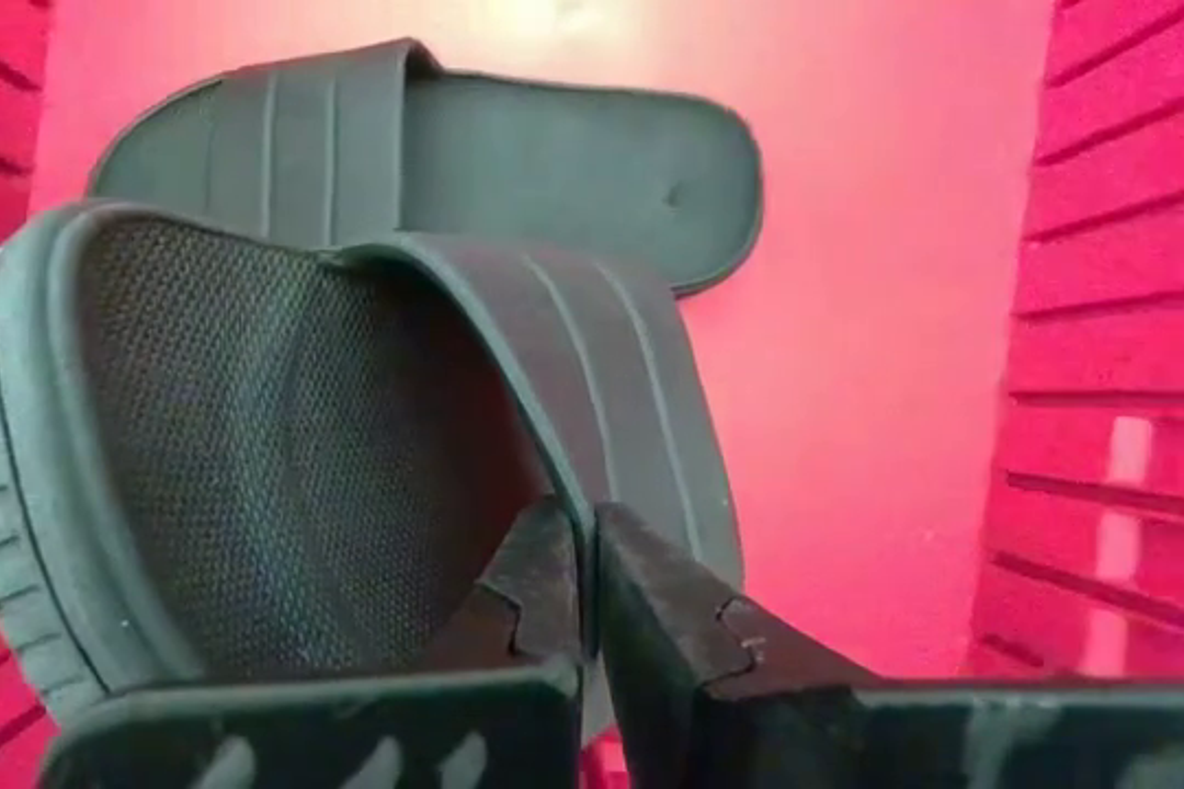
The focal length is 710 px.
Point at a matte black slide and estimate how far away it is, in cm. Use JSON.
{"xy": [345, 145], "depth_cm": 21.8}
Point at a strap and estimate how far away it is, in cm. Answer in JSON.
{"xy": [310, 110], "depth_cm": 22.2}
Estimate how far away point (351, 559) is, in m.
0.124
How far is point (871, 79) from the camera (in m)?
0.282
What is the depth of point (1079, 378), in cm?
25.5
